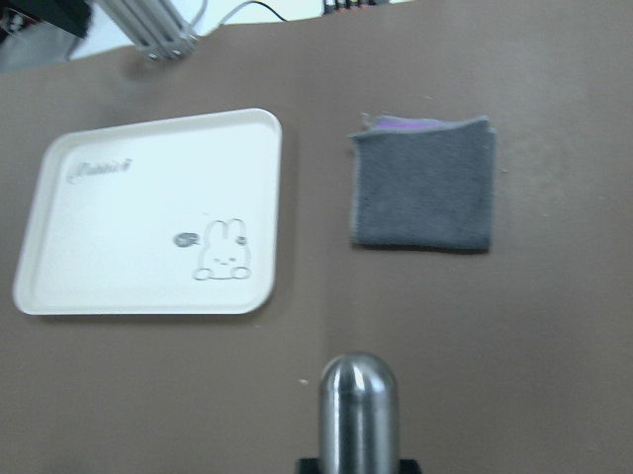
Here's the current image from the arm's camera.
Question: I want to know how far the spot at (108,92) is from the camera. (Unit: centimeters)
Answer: The spot at (108,92) sits about 67 cm away.

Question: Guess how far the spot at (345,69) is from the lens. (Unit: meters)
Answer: 0.54 m.

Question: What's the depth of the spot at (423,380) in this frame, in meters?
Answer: I'd say 0.39 m.

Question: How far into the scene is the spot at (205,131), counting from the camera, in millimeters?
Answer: 572 mm.

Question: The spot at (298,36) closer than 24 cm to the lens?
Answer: no

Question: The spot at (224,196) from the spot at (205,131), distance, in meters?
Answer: About 0.10 m apart.

